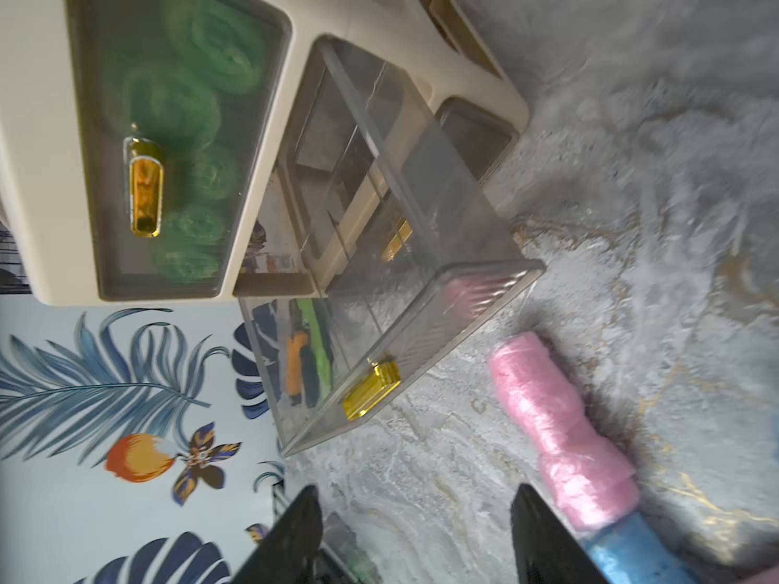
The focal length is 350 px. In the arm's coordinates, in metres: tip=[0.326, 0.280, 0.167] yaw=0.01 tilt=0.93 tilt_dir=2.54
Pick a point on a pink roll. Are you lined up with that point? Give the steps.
Pink roll: pixel (557, 424)
Going straight down, the gripper lands at: (622, 406)
Gap right in the image ≈ -0.024 m
Gap up in the image ≈ -0.009 m
Image right, in the arm's axes = (cos(yaw), sin(yaw)) = (cos(0.01), sin(0.01)) = (1.000, 0.010)
Image up, in the arm's axes = (-sin(yaw), cos(yaw)) = (-0.010, 1.000)
Move = gap right * image right + gap up * image up = -0.024 * (1.000, 0.010) + (-0.009) * (-0.010, 1.000) = (-0.024, -0.009) m
New position = tip + move = (0.326, 0.280) + (-0.024, -0.009) = (0.302, 0.271) m
Length of the move = sqrt((-0.024)^2 + (-0.009)^2) = 0.026 m
Lined up (within 0.02 m)? 0.026 >= 0.02, so no
